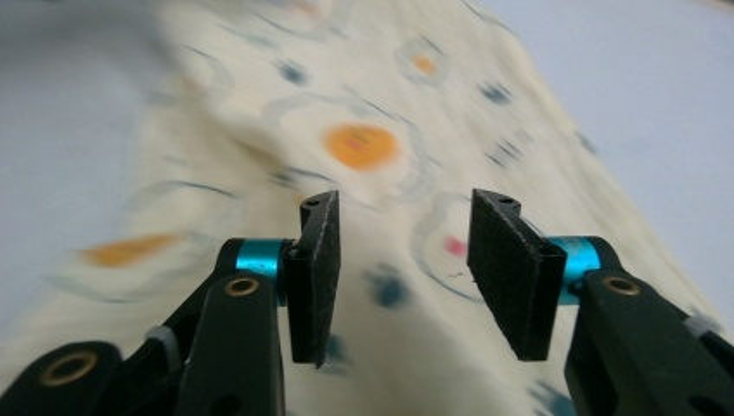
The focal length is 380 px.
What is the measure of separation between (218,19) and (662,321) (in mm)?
297

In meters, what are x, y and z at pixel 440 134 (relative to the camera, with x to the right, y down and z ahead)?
(0.039, -0.039, 0.201)

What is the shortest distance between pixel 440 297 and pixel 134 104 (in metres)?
0.20

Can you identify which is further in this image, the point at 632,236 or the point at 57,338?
the point at 632,236

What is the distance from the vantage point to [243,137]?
0.652 ft

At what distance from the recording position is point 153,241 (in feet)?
0.54

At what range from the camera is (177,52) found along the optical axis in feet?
0.79

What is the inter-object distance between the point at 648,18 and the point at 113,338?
0.37m

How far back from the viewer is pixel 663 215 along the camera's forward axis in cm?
17.3

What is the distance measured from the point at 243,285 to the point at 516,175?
0.15 m

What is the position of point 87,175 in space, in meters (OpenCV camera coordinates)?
(-0.138, -0.016, 0.184)

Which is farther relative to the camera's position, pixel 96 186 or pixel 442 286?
pixel 96 186

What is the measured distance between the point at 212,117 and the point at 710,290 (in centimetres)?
24.7

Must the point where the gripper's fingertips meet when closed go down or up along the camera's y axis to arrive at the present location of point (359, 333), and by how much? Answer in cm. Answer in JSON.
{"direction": "down", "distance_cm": 4.1}

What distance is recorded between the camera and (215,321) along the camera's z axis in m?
0.06

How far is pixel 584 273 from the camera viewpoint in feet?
0.24

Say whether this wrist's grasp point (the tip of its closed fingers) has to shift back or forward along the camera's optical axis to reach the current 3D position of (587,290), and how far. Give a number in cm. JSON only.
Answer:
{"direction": "back", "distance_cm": 4.7}

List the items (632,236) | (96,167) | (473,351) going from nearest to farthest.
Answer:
(473,351) → (632,236) → (96,167)

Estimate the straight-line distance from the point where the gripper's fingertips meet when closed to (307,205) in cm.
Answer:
2.8

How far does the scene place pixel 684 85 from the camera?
22.6 centimetres

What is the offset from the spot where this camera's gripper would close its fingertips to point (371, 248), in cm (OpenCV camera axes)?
(-0.7, 1.1, 5.0)

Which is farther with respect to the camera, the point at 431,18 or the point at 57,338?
the point at 431,18

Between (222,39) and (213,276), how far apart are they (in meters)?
0.23

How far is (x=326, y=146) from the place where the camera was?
0.20 m

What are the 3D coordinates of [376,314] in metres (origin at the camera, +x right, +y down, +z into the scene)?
(0.004, 0.041, 0.146)

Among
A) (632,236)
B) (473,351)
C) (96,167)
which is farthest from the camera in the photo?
(96,167)

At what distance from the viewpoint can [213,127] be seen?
0.666 feet
